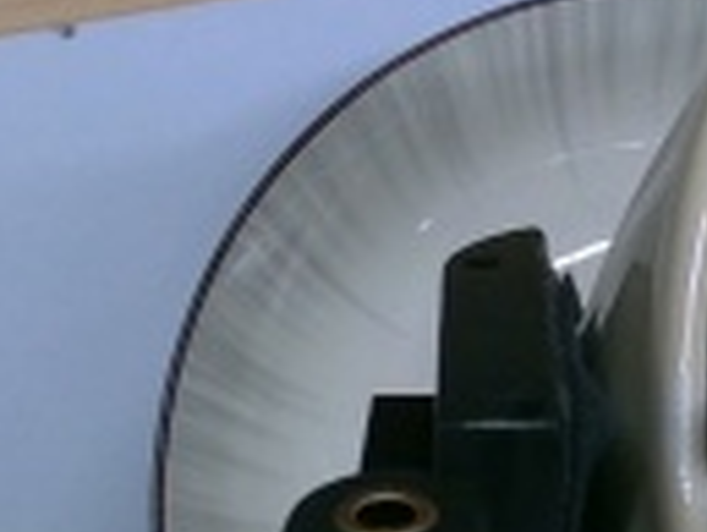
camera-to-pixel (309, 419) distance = 194 mm
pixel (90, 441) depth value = 205 mm
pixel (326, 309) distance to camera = 198 mm
